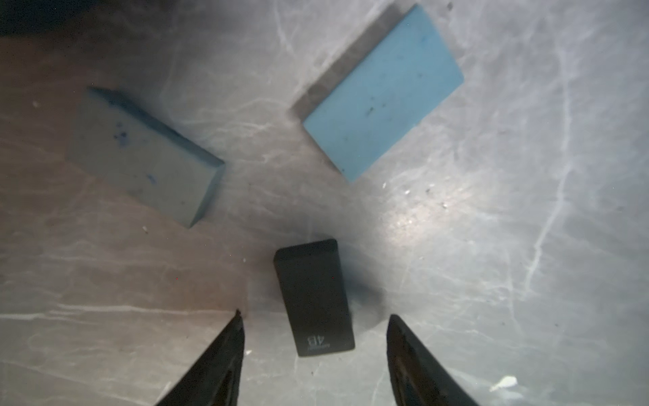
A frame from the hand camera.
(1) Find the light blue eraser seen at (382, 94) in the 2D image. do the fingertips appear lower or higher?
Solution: lower
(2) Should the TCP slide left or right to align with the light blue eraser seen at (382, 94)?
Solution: right
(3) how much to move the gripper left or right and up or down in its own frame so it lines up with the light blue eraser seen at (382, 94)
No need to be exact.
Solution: right by 0.02 metres; up by 0.08 metres
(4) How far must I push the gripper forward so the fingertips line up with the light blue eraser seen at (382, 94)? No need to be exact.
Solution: about 0.01 metres
